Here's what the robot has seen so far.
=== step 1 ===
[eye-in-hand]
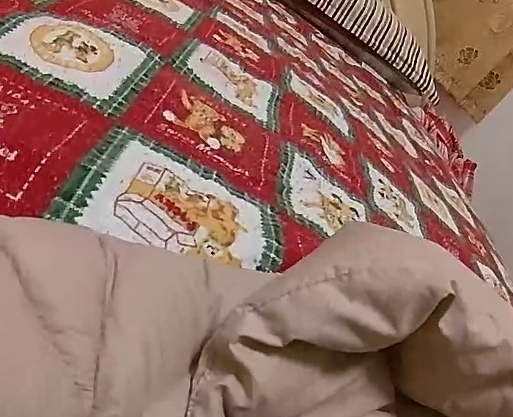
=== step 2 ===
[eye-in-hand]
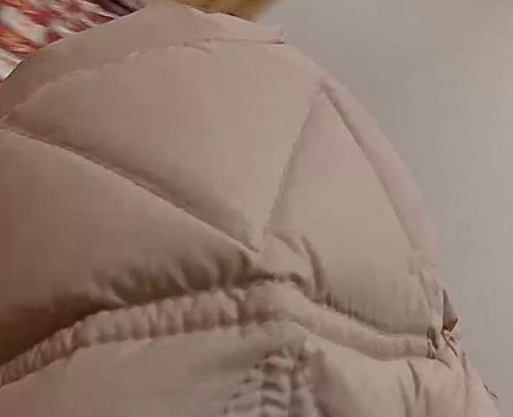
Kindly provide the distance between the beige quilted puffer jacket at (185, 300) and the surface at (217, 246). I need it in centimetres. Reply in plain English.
Best guess: 1.0 centimetres.
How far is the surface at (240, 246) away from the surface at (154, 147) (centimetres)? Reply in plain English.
~2.3 centimetres
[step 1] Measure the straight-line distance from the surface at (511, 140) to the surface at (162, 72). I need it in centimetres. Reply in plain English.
Best guess: 150.2 centimetres.
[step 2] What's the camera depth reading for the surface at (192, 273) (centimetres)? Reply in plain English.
The surface at (192, 273) sits about 6.7 centimetres away.
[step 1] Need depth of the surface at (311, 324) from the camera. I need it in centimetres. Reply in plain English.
Around 11.7 centimetres.
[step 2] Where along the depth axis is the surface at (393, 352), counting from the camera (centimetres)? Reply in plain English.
About 8.8 centimetres.
